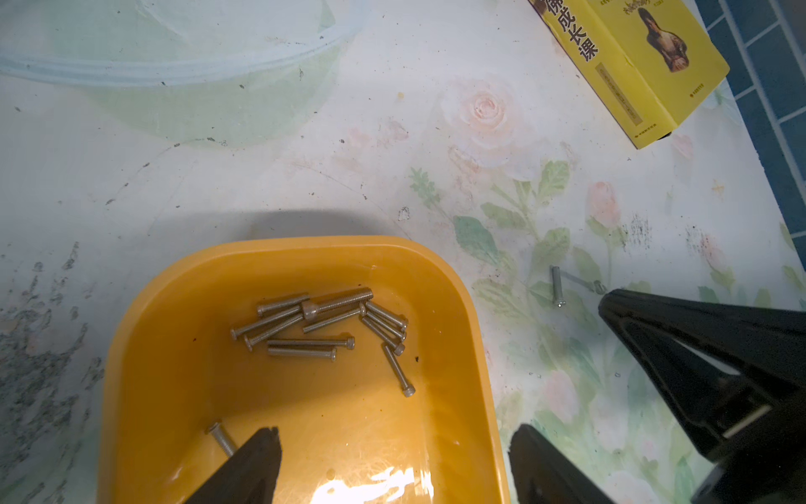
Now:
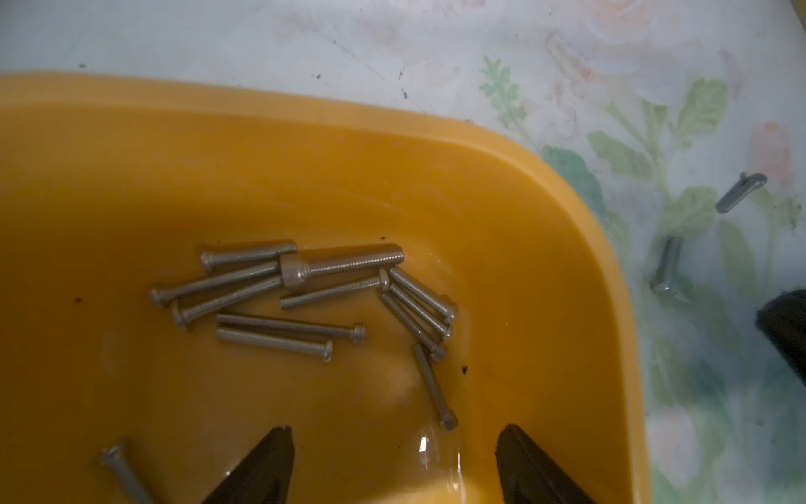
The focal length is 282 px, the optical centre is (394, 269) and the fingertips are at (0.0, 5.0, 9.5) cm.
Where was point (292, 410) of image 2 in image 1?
[314, 392]
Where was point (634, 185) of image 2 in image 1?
[514, 232]
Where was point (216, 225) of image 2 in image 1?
[265, 288]
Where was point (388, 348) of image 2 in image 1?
[368, 349]
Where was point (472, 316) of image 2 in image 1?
[417, 325]
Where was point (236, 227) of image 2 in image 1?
[275, 288]
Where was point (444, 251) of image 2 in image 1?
[396, 288]
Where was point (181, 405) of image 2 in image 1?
[249, 395]
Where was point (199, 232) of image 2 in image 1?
[254, 295]
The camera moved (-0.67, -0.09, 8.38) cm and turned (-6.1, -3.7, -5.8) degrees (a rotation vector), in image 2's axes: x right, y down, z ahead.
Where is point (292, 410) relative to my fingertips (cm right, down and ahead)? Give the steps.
Match in image 1: (314, 392)
Lens distortion: small, but non-square pixels can throw off triangulation
Depth by eye ≈ 10.8 cm
Right of the camera ≈ -3.9 cm
Down from the camera ≈ 5.0 cm
From the fingertips = (right, down, depth) - fingertips = (-3.9, 5.0, 10.8) - (0.0, 5.0, 9.5) = (-3.9, 0.0, 1.3) cm
Would closing now pinch that exact spot? maybe
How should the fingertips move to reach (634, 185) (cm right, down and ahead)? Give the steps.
Match in image 1: (514, 232)
Lens distortion: small
With the camera's turn undone = (514, 232) rotated by (6.1, 3.7, 5.8) degrees = (543, 213)
Shift in x = 543 - 634 = -91 px
Pixels from centre = 543 - 394 = 149 px
Depth = (focal length × move right - pixels from centre × move ahead) / shift = (282 × (-0.67) - 149 × 8.38) / (-91) = (-188.94 - 1248.62) / (-91) = -1437.56 / (-91) = 15.8 cm
Right of the camera ≈ 13.5 cm
Down from the camera ≈ -4.4 cm
From the fingertips = (right, down, depth) - fingertips = (13.5, -4.4, 15.8) - (0.0, 5.0, 9.5) = (13.5, -9.4, 6.3) cm
Would closing now pinch that exact spot? no
